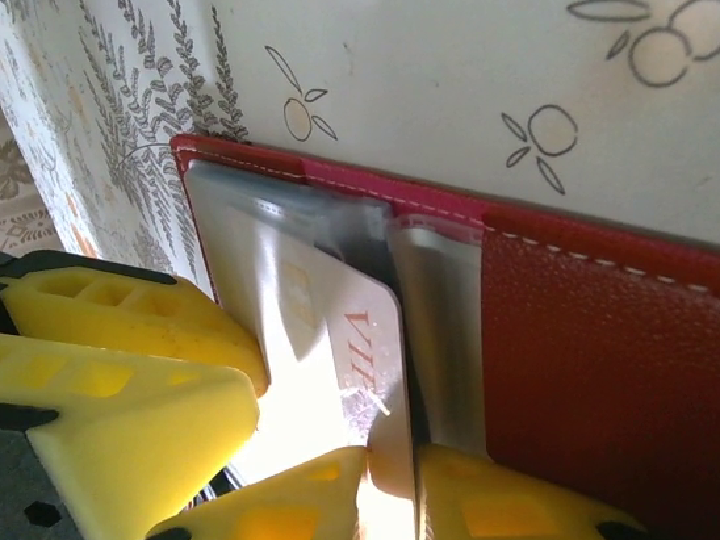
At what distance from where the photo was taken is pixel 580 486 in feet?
0.227

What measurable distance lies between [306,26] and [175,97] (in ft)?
0.225

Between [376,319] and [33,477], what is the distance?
6.5cm

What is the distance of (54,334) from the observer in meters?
0.125

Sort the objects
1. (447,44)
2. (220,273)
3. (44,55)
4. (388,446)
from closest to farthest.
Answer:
(447,44)
(388,446)
(220,273)
(44,55)

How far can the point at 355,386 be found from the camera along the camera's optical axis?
92 mm

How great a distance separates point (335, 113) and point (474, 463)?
60mm

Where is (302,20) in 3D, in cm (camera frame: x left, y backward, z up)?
(0.9, -8.1, 3.9)

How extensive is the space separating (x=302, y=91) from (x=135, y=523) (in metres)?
0.086

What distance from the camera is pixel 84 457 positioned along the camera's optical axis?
89 mm

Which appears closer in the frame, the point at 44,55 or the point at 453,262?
the point at 453,262

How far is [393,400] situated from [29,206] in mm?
622

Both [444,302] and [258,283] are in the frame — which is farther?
[258,283]

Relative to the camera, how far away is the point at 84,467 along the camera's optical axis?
0.294 ft

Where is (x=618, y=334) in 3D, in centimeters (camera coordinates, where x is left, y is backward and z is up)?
(-2.9, -5.5, -0.7)

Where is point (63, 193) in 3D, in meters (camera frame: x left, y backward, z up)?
(0.214, -0.380, 0.055)

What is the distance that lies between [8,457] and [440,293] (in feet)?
0.251

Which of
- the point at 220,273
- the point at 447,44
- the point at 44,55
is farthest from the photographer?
the point at 44,55

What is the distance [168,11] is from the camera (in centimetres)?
11.8

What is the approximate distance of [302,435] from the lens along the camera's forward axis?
0.125 metres

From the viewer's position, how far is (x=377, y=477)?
0.099 m

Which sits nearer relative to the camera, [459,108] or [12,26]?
[459,108]

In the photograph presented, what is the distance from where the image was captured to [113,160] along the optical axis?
219 millimetres
